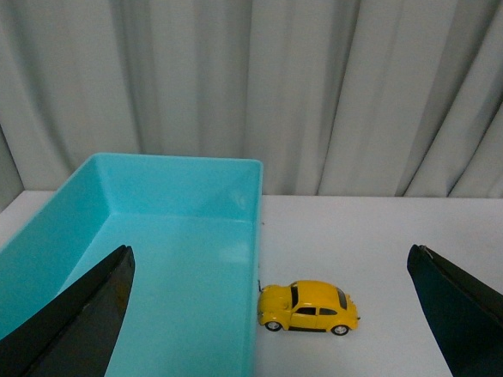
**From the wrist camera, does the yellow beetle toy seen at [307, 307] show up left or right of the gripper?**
Right

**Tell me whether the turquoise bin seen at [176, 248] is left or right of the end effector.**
Left

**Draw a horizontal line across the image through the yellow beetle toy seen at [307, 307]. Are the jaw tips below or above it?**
Above

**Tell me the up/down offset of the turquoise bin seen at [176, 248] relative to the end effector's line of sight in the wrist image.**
Down: 24.7 cm

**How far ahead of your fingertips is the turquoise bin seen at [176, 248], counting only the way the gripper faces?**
27.5 cm

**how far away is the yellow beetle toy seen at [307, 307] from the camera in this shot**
34.5 cm

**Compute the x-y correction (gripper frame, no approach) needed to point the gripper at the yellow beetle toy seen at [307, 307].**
Right: 6.4 cm, down: 21.8 cm

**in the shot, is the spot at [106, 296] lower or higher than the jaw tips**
Lower

